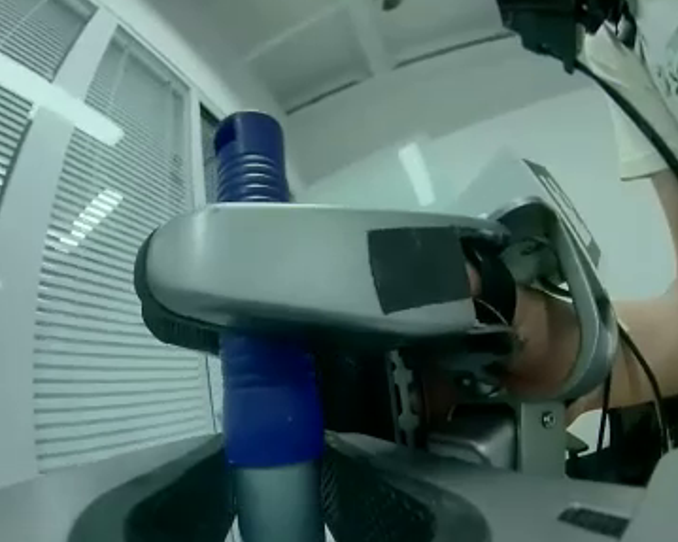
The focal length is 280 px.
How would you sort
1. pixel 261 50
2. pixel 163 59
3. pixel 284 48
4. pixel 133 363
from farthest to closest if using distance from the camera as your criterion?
1. pixel 284 48
2. pixel 261 50
3. pixel 163 59
4. pixel 133 363

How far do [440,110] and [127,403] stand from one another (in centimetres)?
255.0

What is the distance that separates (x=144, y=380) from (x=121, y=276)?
8.80 inches

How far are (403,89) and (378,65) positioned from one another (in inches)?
13.40

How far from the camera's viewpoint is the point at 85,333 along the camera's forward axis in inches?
14.32

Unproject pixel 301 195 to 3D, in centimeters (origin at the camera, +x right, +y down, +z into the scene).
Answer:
(-23.5, -49.9, 184.9)

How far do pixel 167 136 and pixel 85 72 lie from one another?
0.316 meters

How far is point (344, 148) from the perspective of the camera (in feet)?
7.552

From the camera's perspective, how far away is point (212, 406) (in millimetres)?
594

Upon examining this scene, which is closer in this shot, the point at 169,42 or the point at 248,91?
the point at 169,42

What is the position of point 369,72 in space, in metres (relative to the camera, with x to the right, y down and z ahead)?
(0.354, -1.834, 2.454)

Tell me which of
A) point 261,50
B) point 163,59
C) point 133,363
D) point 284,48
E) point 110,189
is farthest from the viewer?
point 284,48

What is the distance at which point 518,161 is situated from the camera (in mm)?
1768

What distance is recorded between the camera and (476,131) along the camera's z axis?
193.0 centimetres

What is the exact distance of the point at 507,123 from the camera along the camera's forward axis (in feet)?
6.148

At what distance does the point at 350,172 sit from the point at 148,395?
64.50 inches

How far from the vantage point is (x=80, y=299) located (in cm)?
37.1

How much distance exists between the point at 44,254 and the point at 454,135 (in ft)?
7.591

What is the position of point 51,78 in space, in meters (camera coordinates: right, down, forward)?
(-0.633, -0.488, 0.390)

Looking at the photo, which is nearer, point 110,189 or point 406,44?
point 110,189

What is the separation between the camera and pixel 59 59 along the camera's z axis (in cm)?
41.3

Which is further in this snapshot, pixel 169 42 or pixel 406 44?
pixel 406 44

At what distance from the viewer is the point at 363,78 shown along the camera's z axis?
2.493 meters
